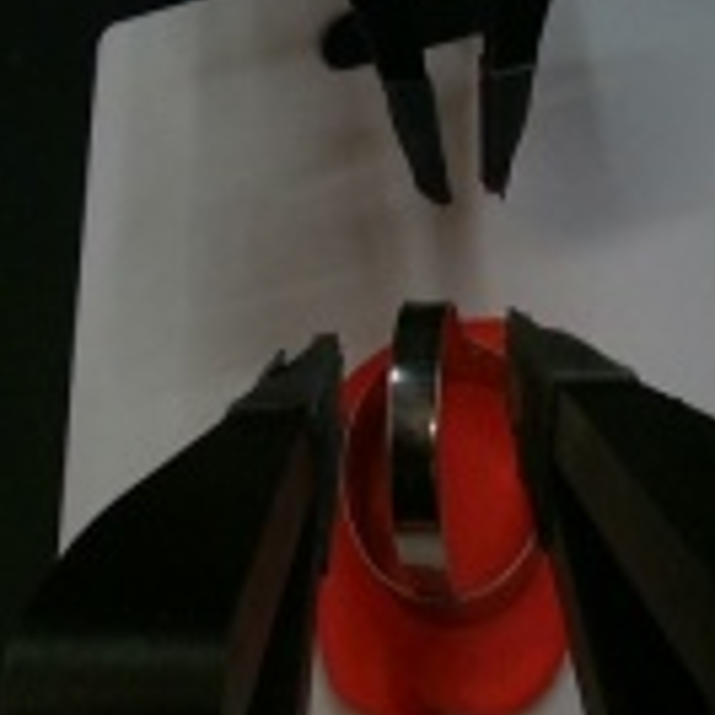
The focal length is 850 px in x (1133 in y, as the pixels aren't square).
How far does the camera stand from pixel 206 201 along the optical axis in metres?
0.305

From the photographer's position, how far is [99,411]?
28.9 cm

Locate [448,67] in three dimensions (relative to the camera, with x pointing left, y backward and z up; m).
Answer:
(-0.033, -0.297, 0.078)

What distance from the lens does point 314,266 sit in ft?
0.936

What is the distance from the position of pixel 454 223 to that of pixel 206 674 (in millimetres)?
215

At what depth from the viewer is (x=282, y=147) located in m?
0.305

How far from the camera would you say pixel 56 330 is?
0.304 m

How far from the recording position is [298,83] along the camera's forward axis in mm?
312

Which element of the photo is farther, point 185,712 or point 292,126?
point 292,126

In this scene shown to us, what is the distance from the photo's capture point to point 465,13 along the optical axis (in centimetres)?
30.3

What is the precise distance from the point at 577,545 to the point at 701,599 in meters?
0.043

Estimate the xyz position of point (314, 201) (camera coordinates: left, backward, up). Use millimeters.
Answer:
(15, -294, 41)

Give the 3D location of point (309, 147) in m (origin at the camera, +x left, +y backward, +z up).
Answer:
(0.017, -0.302, 0.057)

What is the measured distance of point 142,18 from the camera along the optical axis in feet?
1.120

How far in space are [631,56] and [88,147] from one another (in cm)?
20.5

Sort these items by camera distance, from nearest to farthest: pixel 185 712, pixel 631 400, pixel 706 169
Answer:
pixel 185 712, pixel 631 400, pixel 706 169

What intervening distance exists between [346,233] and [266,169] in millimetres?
39

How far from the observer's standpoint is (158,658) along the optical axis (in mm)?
74

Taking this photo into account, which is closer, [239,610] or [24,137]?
[239,610]

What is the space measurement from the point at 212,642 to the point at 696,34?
261mm

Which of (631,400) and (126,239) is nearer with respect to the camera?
(631,400)

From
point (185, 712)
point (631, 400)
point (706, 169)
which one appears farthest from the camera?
point (706, 169)

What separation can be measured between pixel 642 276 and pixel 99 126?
20.8 cm
